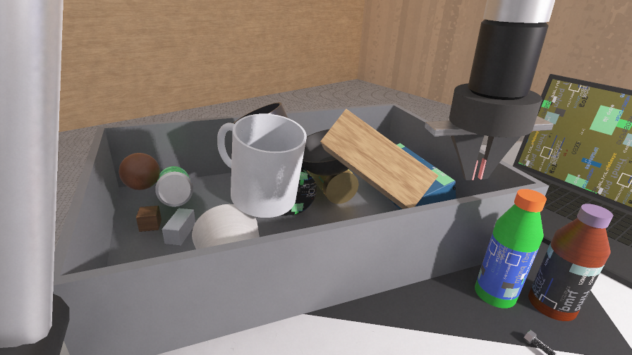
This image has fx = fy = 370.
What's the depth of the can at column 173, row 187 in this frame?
Approximately 54.6 centimeters

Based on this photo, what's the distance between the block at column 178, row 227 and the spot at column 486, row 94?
Approximately 44.0 centimeters

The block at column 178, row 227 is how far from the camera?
Approximately 53.8 centimeters

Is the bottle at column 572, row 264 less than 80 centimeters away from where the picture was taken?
Yes

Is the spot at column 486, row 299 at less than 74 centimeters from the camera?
Yes

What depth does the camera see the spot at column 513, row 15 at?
Approximately 25.5 centimeters

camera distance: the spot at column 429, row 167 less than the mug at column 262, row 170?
No

